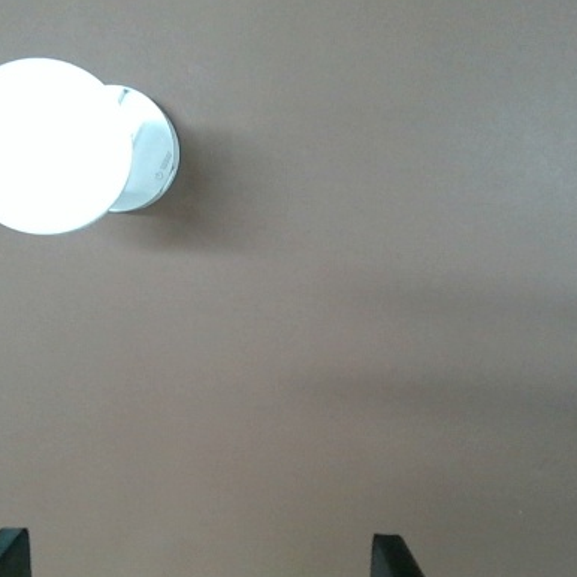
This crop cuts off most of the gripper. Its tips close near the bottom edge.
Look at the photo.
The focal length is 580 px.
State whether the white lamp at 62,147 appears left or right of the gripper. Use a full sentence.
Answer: With the gripper as reference, the white lamp at 62,147 sits to the left.
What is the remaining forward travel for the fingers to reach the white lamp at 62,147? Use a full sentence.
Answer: Looking down the gripper's axis, the fingertips are behind the white lamp at 62,147 by 9.1 inches.
